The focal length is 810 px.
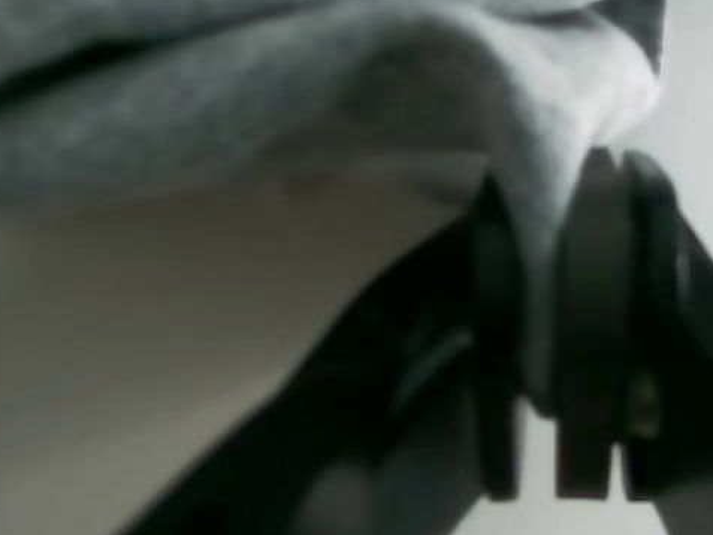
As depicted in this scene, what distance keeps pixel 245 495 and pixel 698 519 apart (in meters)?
0.049

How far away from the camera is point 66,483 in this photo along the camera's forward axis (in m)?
0.111

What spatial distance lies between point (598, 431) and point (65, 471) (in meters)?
0.065

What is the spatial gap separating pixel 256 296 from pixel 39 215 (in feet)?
0.084

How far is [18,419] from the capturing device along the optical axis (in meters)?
0.110

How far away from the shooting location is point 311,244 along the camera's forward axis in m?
0.109

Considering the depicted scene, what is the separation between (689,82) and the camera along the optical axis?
0.381ft

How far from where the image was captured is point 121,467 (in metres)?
0.111

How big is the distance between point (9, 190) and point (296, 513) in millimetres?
58

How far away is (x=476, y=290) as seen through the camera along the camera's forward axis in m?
0.094

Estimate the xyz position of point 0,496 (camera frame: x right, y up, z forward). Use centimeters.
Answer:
(-4.0, -2.7, 11.0)

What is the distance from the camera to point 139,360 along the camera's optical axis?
110mm

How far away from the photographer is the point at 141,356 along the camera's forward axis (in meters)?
0.110

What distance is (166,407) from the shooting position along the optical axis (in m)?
0.111

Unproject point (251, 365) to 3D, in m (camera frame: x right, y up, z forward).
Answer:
(-0.012, -0.013, 0.112)

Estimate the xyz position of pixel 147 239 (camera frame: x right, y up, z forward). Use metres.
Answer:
(-0.024, 0.004, 0.109)
